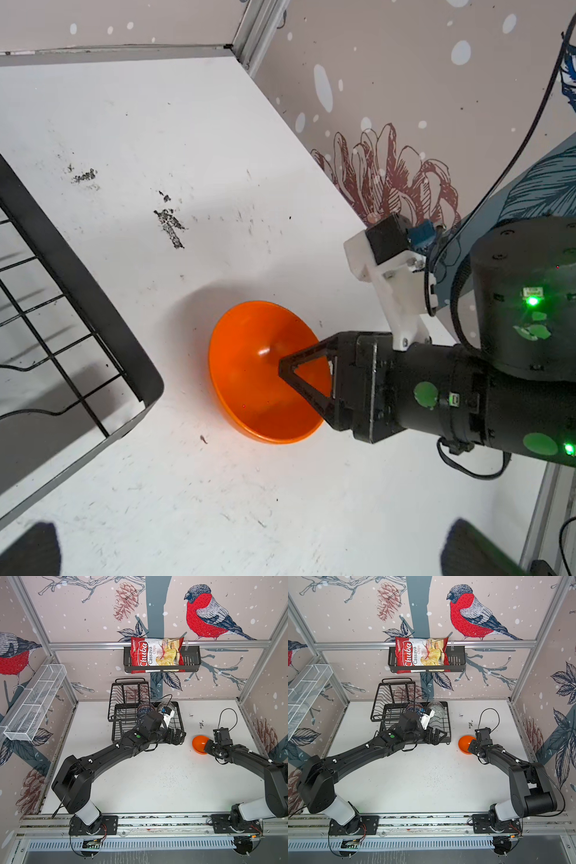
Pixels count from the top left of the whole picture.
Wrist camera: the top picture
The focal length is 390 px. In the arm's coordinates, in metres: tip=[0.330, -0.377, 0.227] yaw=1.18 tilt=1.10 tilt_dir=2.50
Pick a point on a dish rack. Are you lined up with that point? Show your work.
Dish rack: pixel (55, 243)
Spot straight below the gripper: (98, 573)
Error right in the picture ≈ -0.074 m
Error up in the picture ≈ 0.183 m
Picture right, in the arm's axes = (cos(yaw), sin(yaw)) = (cos(1.18), sin(1.18)) = (0.381, 0.925)
Picture up, in the arm's axes = (-sin(yaw), cos(yaw)) = (-0.925, 0.381)
Move = error right × picture right + error up × picture up = -0.074 × (0.381, 0.925) + 0.183 × (-0.925, 0.381) = (-0.197, 0.001) m
Goal = tip + move = (0.330, -0.377) + (-0.197, 0.001) = (0.133, -0.376) m
Length of the move = √((-0.197)² + 0.001²) = 0.197 m
Lined up (within 0.02 m)? 0.197 ≥ 0.02, so no
